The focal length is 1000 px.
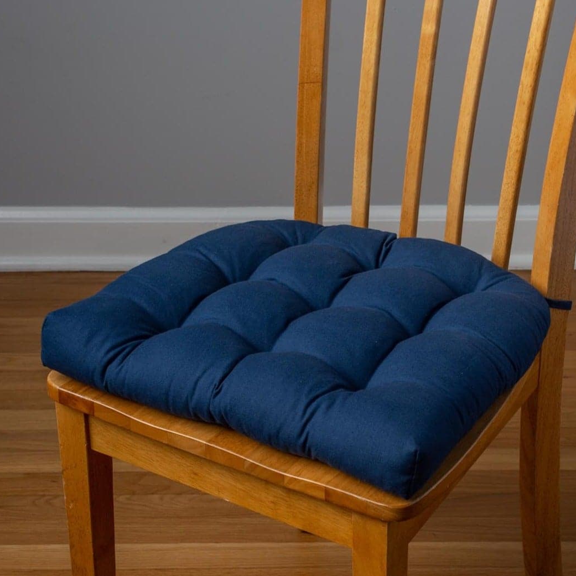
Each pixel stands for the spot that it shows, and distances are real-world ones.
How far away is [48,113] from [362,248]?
4.16ft

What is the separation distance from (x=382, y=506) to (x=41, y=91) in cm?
161

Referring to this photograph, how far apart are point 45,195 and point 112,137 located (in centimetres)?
20

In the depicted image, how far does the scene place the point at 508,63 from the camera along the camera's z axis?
6.69 feet

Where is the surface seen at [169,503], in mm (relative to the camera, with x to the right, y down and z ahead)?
(-169, 308, 1433)

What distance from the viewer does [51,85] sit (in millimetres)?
2129

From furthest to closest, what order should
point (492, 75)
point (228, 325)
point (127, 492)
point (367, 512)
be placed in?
1. point (492, 75)
2. point (127, 492)
3. point (228, 325)
4. point (367, 512)

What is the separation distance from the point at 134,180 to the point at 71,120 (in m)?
0.18

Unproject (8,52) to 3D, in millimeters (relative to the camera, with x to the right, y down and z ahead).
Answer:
(-568, -479, 2110)

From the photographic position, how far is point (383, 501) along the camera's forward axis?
0.75 metres

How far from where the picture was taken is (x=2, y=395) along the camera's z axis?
67.9 inches

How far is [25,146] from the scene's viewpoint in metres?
2.17

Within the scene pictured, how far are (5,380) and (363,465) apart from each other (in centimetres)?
116

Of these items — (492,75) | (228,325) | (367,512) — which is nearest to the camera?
(367,512)

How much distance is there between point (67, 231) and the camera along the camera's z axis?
2.20 m

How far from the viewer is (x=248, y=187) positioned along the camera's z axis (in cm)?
218

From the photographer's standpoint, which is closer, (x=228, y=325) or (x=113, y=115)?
(x=228, y=325)

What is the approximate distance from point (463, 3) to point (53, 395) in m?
1.39

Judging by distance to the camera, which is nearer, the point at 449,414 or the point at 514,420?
the point at 449,414

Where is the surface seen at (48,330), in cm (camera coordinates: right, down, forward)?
(-21, 4, 91)

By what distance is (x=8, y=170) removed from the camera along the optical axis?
2.19m

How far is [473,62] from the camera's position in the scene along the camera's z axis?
1.04m

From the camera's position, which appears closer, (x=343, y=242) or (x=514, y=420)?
(x=343, y=242)
